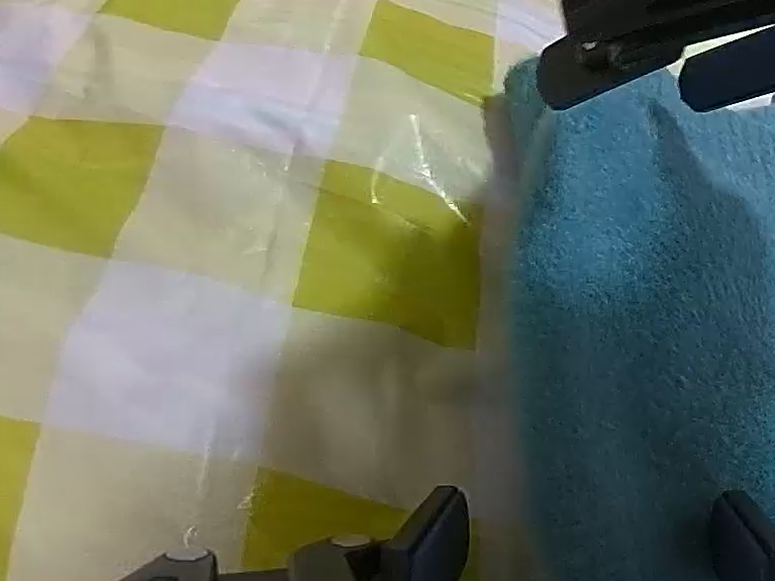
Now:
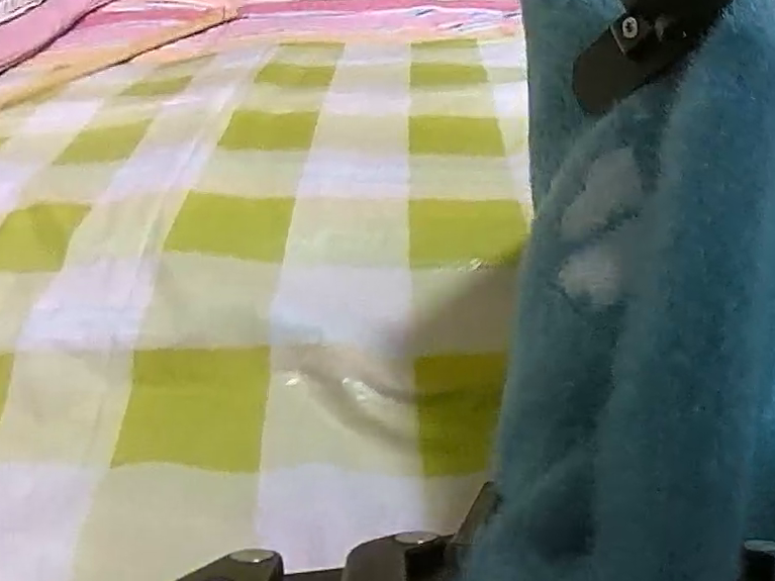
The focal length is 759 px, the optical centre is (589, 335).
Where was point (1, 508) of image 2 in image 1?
[150, 329]
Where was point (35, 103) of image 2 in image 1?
out of view
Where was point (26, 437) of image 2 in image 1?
[181, 239]
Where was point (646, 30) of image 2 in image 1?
moved
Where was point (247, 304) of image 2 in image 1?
[457, 146]
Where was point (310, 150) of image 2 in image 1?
out of view
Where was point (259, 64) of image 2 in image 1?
out of view
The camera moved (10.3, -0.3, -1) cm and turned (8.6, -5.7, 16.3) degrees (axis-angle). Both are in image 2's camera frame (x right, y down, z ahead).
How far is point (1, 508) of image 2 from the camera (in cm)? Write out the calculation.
Match in image 1: (150, 329)
Lens distortion: too large to triangulate
Depth ≈ 18.5 cm
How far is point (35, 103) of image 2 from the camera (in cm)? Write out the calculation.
Match in image 1: out of view, so can't triangulate
Depth ≈ 42.2 cm
